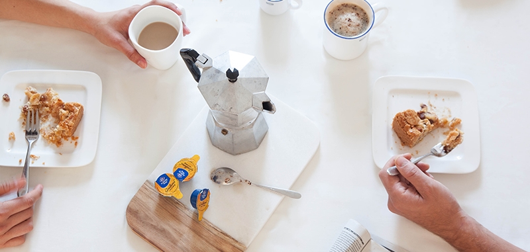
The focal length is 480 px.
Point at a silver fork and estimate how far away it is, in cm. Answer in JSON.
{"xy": [30, 140], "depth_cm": 79.4}
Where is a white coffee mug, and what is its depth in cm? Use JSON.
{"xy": [151, 18], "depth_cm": 79.4}
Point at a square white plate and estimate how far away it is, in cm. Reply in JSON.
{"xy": [442, 105], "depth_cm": 81.6}
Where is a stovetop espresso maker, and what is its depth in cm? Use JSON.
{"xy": [232, 98], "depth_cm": 64.2}
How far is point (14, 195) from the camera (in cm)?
78.2
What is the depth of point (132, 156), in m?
0.816
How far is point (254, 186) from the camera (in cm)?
78.7
